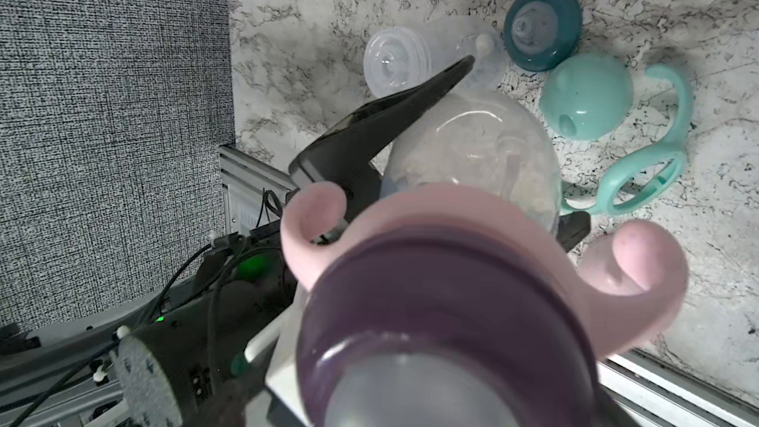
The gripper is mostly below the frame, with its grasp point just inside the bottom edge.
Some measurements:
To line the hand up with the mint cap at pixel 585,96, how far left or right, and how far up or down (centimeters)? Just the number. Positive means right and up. (+13.2, +1.3)
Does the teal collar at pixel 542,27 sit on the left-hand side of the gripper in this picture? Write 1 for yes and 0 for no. 0
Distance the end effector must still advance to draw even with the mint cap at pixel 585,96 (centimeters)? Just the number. 23.2
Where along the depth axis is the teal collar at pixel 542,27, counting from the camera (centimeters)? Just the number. 32.4
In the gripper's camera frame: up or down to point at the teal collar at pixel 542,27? up
